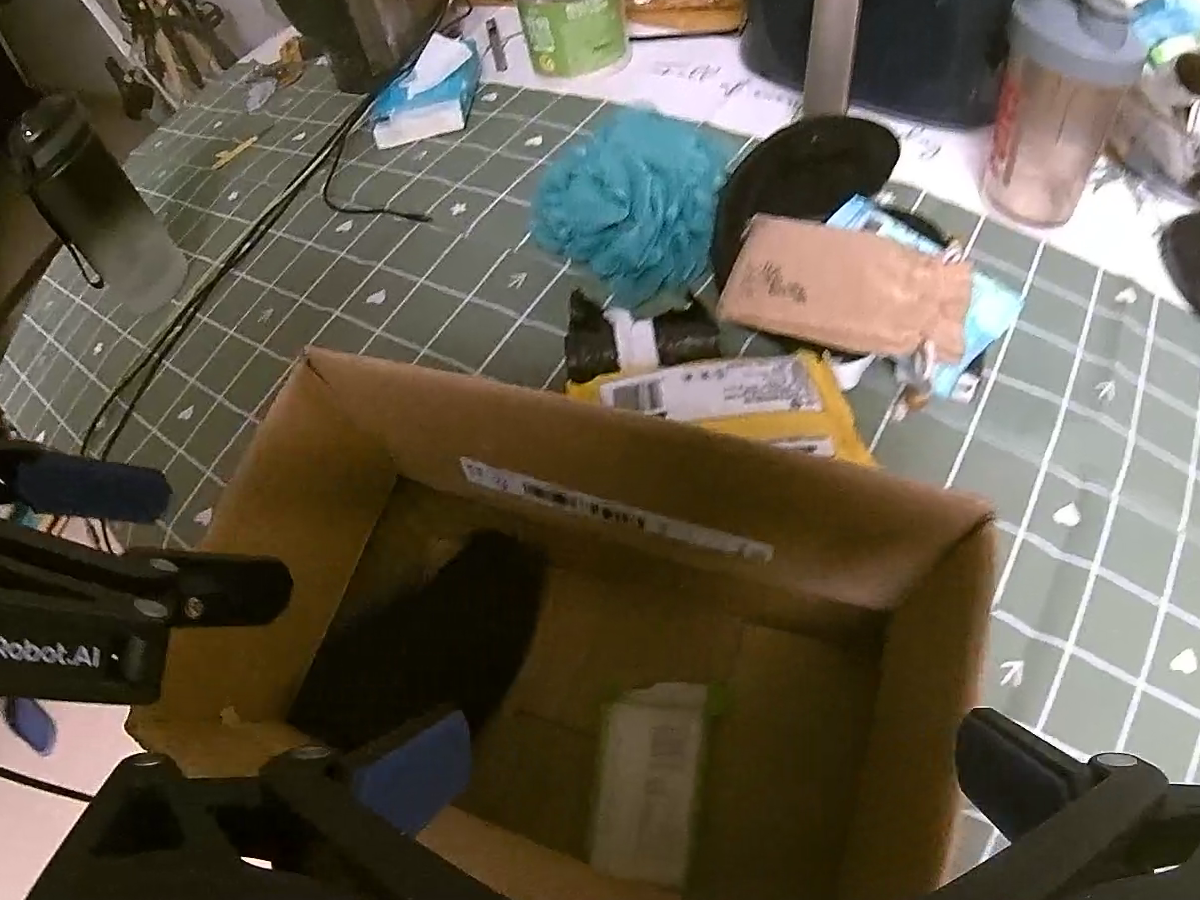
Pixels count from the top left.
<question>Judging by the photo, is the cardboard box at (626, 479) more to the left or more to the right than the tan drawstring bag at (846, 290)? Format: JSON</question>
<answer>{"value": "left"}</answer>
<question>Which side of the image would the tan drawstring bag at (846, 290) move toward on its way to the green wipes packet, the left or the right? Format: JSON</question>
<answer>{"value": "left"}</answer>
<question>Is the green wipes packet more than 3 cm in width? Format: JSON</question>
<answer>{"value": true}</answer>
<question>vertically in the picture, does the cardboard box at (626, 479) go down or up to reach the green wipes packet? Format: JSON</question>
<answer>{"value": "down"}</answer>
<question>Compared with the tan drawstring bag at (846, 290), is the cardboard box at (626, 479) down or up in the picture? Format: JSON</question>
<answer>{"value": "down"}</answer>
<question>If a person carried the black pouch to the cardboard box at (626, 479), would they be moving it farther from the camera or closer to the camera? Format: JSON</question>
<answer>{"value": "closer"}</answer>
